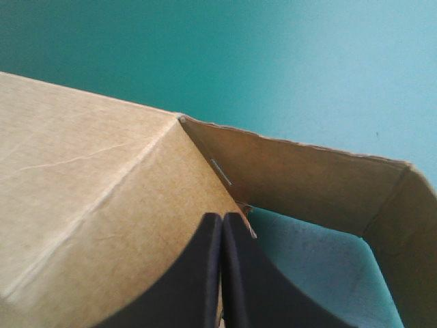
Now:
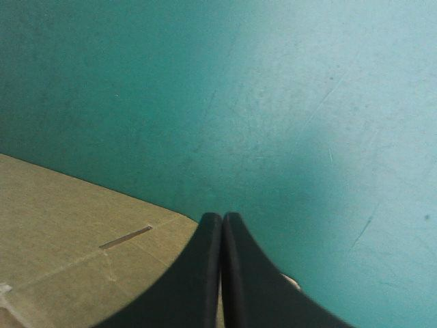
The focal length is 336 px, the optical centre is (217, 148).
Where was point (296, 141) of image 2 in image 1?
hidden
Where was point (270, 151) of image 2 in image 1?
hidden
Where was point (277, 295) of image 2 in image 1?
on the gripper
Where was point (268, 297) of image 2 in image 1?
on the gripper
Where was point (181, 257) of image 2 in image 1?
on the gripper
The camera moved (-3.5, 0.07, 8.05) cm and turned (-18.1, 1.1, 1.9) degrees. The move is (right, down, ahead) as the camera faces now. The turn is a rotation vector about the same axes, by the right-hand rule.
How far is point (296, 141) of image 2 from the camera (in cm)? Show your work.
In image 1: hidden, so can't triangulate
Depth ≈ 25.5 cm
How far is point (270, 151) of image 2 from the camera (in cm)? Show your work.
In image 1: hidden, so can't triangulate
Depth ≈ 26.0 cm
